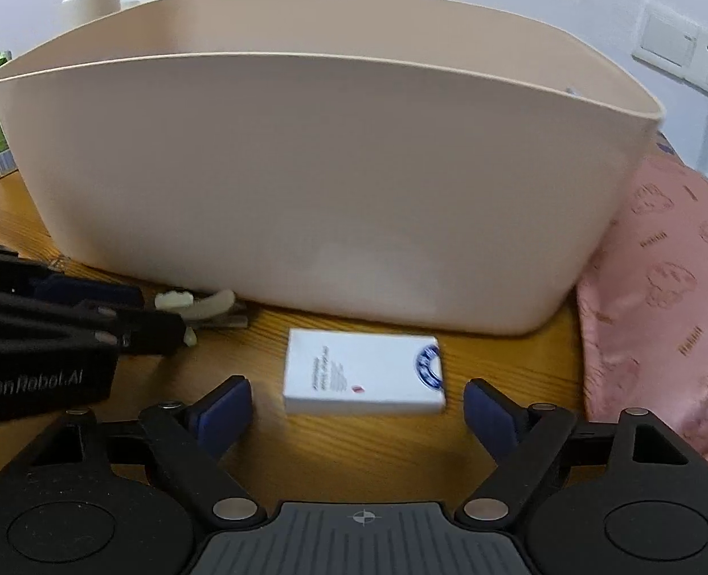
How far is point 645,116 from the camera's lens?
3.69 inches

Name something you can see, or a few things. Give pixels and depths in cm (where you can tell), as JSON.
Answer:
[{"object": "pink hot-water bag", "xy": [674, 309]}, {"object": "small white box", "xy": [363, 372], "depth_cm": 15.3}, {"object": "clip", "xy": [201, 306], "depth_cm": 16.7}, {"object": "wall socket", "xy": [685, 47], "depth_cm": 35.9}]

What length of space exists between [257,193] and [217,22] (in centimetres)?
21.9

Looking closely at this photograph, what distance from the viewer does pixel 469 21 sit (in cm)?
23.8

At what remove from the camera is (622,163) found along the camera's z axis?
0.351ft

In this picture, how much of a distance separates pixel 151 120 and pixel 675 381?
0.641 ft

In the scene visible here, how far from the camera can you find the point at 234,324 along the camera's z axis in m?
0.177

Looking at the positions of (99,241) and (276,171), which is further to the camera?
(99,241)

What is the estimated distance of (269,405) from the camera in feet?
0.511

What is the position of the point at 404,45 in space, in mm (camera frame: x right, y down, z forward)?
(33, -167, 257)

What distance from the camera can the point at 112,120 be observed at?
115mm

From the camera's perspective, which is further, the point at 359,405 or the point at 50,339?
the point at 359,405

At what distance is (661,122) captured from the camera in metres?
0.099

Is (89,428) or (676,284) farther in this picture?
(676,284)

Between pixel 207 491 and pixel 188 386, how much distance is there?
0.350 ft

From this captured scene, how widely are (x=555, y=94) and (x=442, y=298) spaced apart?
0.286ft

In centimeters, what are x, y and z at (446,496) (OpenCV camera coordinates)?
(3.2, 7.3, 13.3)

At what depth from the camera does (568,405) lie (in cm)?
16.0
